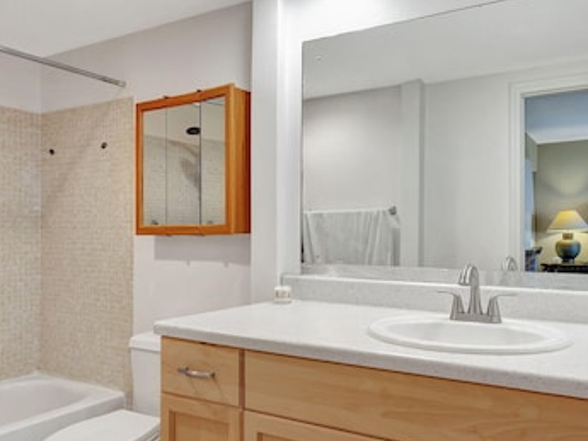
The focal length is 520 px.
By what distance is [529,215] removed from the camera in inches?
61.1

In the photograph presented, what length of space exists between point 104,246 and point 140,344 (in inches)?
28.4

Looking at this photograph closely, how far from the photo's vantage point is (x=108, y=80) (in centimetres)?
268

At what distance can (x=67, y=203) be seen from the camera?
3.03 meters

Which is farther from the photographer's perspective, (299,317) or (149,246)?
(149,246)

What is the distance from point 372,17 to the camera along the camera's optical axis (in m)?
1.89

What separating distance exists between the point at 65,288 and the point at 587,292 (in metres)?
2.62

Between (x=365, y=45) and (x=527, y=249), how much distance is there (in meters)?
0.93

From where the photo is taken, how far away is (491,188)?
63.7 inches

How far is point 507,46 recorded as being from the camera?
161 centimetres

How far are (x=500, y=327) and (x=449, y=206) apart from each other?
0.45 meters

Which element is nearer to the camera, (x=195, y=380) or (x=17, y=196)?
(x=195, y=380)

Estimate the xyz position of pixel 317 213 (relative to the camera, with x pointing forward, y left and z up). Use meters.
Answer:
(2.03, -0.10, 0.03)

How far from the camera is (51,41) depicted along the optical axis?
285 centimetres

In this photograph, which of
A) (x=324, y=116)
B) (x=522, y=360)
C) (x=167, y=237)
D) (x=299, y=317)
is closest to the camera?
(x=522, y=360)

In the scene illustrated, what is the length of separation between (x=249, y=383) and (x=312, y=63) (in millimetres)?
1227

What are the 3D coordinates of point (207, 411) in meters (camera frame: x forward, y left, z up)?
(1.48, 0.23, -0.53)

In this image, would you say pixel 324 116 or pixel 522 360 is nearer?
pixel 522 360

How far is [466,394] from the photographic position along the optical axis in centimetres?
105

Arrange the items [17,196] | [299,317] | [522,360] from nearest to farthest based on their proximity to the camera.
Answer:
1. [522,360]
2. [299,317]
3. [17,196]

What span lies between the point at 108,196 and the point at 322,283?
1421mm

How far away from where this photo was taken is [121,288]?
2760 millimetres

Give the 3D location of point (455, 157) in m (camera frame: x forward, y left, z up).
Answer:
(1.68, -0.54, 0.21)
